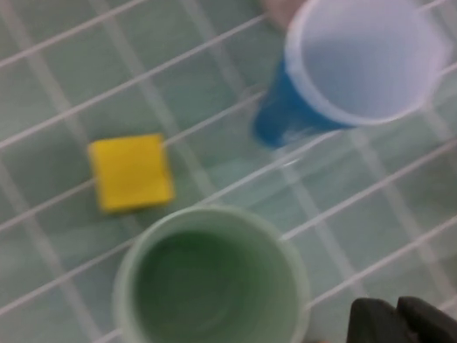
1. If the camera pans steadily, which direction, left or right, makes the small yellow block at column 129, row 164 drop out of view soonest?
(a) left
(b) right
(b) right
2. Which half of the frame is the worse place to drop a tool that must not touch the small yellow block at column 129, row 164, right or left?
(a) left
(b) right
(a) left
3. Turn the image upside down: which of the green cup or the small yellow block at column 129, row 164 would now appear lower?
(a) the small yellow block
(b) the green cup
(a) the small yellow block
